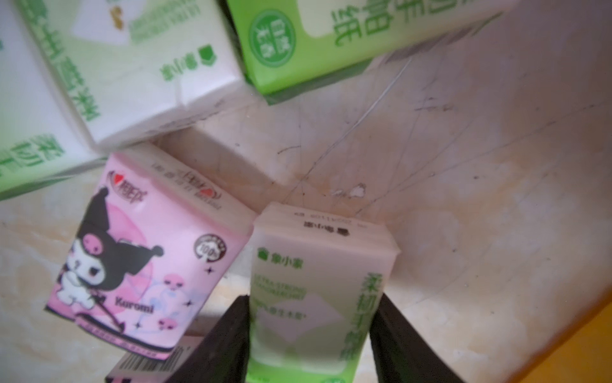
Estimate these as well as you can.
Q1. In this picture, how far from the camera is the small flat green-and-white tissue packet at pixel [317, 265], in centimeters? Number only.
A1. 7.2

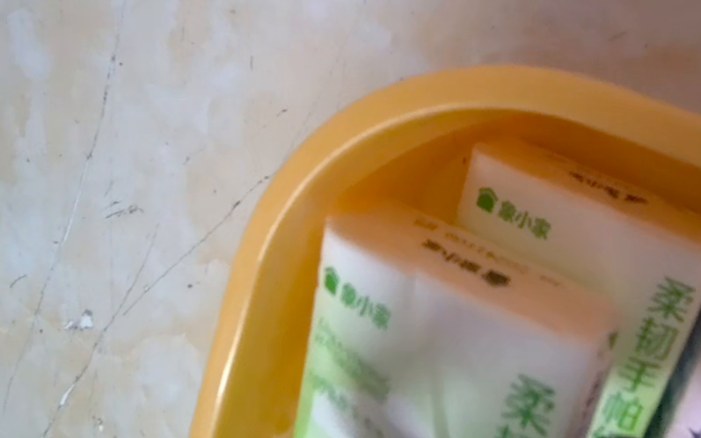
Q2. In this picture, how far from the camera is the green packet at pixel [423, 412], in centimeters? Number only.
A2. 10.0

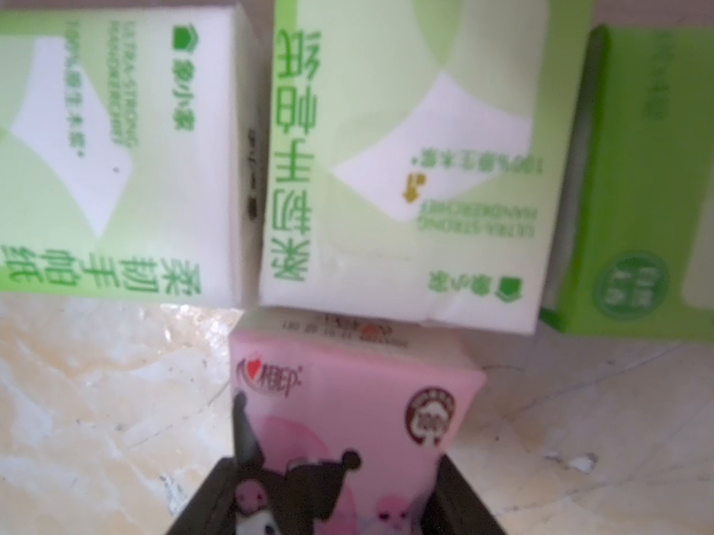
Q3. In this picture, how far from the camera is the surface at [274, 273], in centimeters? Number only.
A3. 7.1

